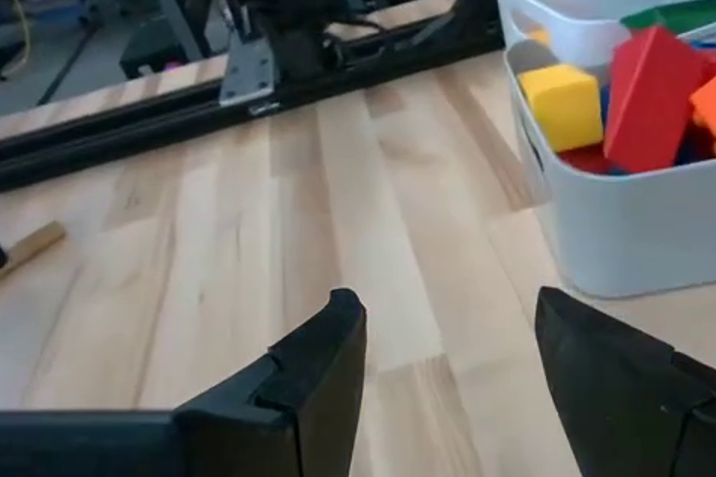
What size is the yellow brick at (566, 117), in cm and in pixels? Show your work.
Physical size ≈ 4.1 cm
Endpoints: (554, 67), (574, 147)
Size in pixels = √((574 − 554)² + (147 − 67)²) = 82 px
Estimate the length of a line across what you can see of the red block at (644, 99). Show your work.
Physical size ≈ 3.3 cm
Endpoints: (611, 89), (690, 114)
Size in pixels = √((690 − 611)² + (114 − 89)²) = 83 px
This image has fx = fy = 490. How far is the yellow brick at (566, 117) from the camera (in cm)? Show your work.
Distance from the camera = focal length × physical size ÷ size in pixels = 490 × 4.1 ÷ 82 = 24.5 cm
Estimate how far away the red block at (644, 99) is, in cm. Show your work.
Distance from the camera = focal length × physical size ÷ size in pixels = 490 × 3.3 ÷ 83 = 19.5 cm
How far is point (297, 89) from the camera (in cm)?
43.8
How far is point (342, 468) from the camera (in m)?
0.083
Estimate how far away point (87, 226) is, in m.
0.375
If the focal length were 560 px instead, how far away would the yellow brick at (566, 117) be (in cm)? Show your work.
Distance from the camera = focal length × physical size ÷ size in pixels = 560 × 4.1 ÷ 82 = 28.0 cm
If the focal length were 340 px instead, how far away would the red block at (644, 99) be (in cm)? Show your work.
Distance from the camera = focal length × physical size ÷ size in pixels = 340 × 3.3 ÷ 83 = 13.5 cm
